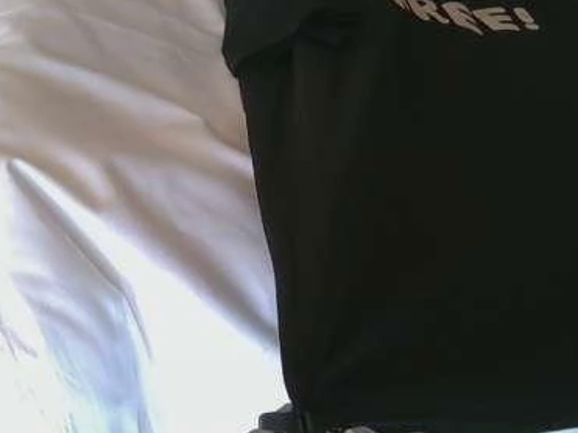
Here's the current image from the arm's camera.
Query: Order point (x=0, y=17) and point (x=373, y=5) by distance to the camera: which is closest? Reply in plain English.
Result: Point (x=0, y=17) is the nearer one.
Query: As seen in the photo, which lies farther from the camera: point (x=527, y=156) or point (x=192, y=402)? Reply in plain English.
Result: Point (x=527, y=156) is the more distant one.
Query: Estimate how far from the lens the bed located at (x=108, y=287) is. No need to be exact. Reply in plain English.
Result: It's about 31 cm away.
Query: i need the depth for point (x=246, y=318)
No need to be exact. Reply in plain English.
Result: Estimated at 33 cm.
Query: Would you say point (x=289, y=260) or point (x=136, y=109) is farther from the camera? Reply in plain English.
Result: Point (x=136, y=109), by depth.
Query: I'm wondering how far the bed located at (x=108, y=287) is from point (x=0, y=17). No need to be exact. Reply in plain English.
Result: Looks like 29 cm.
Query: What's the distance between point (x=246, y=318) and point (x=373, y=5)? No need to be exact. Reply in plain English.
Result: It comes to 36 cm.
